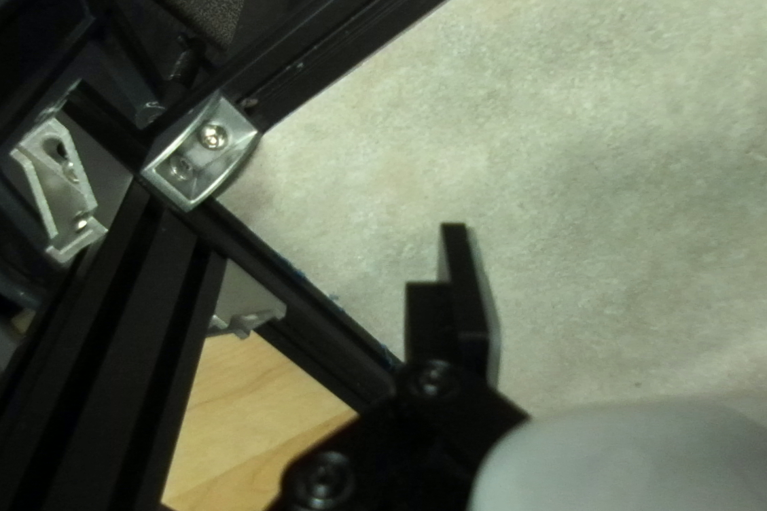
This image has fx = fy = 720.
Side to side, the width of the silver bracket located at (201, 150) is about 2.3 cm.
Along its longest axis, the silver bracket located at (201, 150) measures 3.4 cm.
